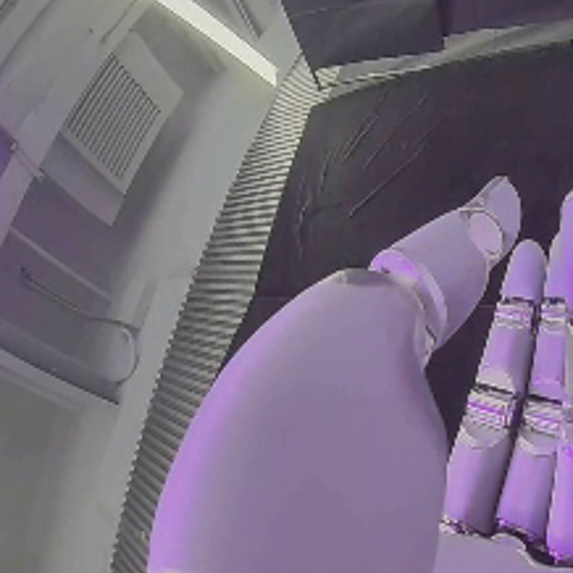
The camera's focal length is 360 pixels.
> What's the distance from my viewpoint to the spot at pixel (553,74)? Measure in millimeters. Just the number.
739
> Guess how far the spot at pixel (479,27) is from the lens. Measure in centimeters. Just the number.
94
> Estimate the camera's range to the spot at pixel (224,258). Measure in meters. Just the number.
1.57
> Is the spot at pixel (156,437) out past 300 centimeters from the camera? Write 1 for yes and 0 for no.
0
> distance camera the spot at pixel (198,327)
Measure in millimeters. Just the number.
1543
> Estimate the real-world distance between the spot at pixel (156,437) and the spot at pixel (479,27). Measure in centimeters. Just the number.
176
